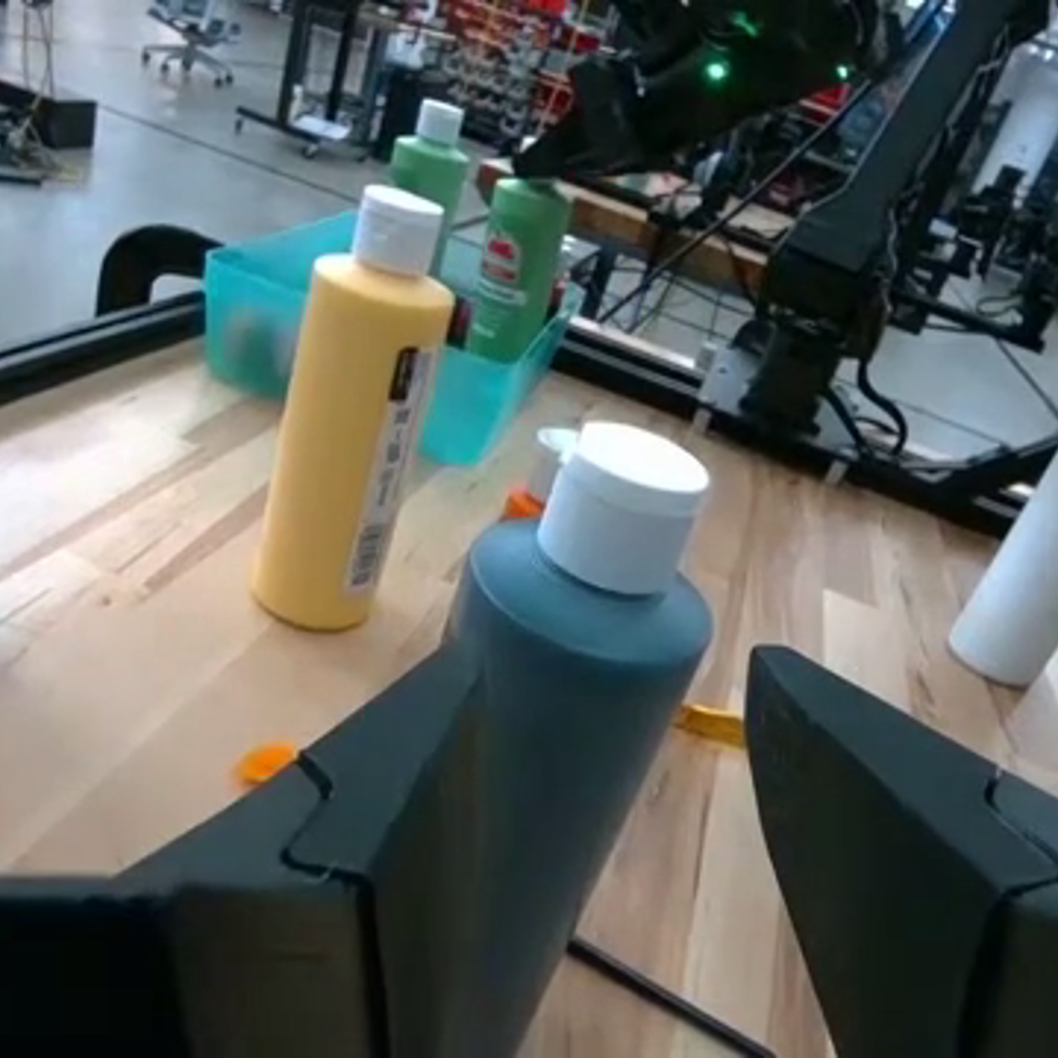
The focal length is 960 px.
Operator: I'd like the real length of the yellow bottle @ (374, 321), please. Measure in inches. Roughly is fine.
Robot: 7 inches
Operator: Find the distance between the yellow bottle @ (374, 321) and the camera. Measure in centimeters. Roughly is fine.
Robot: 33 centimeters
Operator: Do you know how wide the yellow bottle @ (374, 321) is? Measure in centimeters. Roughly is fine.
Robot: 5 centimeters
